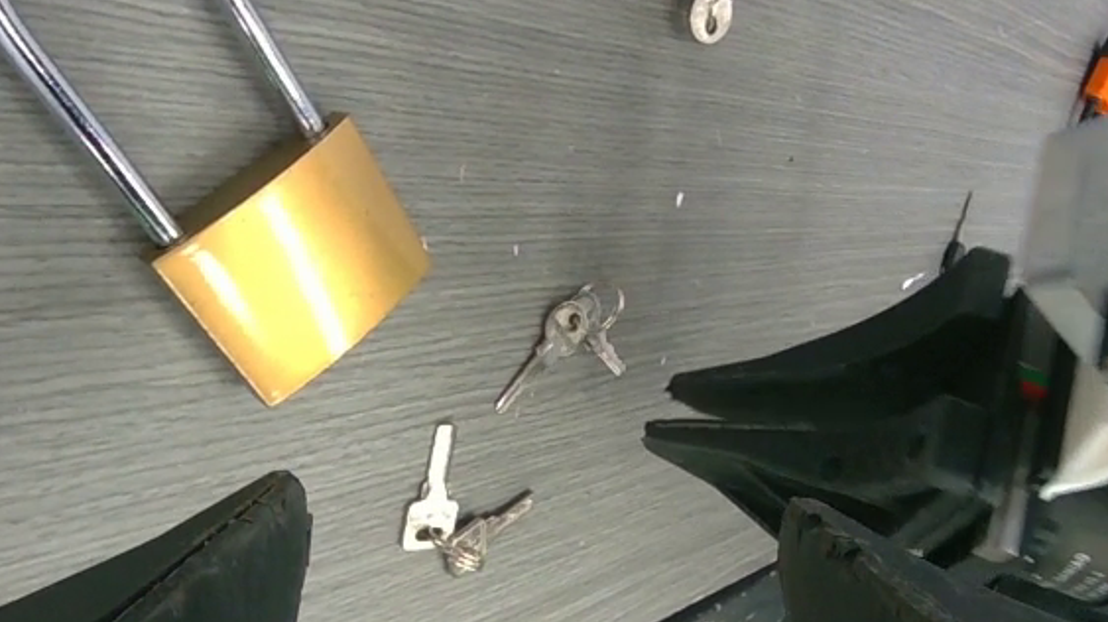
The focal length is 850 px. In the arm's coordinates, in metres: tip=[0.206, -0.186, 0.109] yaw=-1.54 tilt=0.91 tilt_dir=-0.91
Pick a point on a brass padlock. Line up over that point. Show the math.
Brass padlock: at (292, 260)
Going straight down, the gripper lands at: (300, 384)
Error right in the image ≈ 0.001 m
Error up in the image ≈ 0.030 m
Image right, in the arm's axes = (cos(yaw), sin(yaw)) = (cos(-1.54), sin(-1.54)) = (0.031, -1.000)
Image up, in the arm's axes = (-sin(yaw), cos(yaw)) = (1.000, 0.031)
Move = error right × image right + error up × image up = 0.001 × (0.031, -1.000) + 0.030 × (1.000, 0.031) = (0.030, 0.000) m
Goal = tip + move = (0.206, -0.186) + (0.030, 0.000) = (0.236, -0.186) m
Length of the move = √(0.030² + 0.000²) = 0.030 m
Lined up before moving (within 0.02 m)? 0.030 ≥ 0.02, so no
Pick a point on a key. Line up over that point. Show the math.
Key: at (430, 516)
Going straight down, the gripper lands at: (300, 384)
Error right in the image ≈ 0.045 m
Error up in the image ≈ -0.060 m
Image right, in the arm's axes = (cos(yaw), sin(yaw)) = (cos(-1.54), sin(-1.54)) = (0.031, -1.000)
Image up, in the arm's axes = (-sin(yaw), cos(yaw)) = (1.000, 0.031)
Move = error right × image right + error up × image up = 0.045 × (0.031, -1.000) + (-0.060) × (1.000, 0.031) = (-0.059, -0.047) m
Goal = tip + move = (0.206, -0.186) + (-0.059, -0.047) = (0.147, -0.233) m
Length of the move = √((-0.059)² + (-0.047)²) = 0.075 m
Lined up before moving (within 0.02 m)? 0.075 ≥ 0.02, so no
